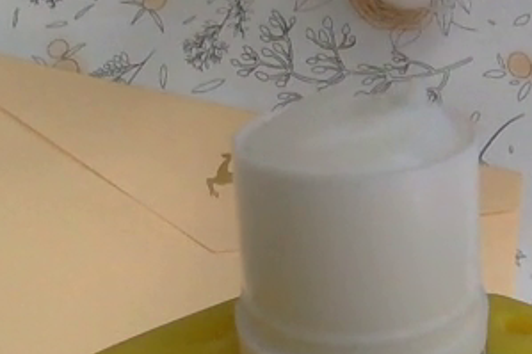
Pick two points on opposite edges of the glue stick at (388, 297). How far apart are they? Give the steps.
Actual span ≈ 2.4 cm
Edge pixels: (238, 299), (484, 296)
Apparent span = √((484 − 238)² + (299 − 296)²) = 246 px
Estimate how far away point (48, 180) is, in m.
0.25
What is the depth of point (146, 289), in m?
0.24
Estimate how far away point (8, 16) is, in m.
0.28
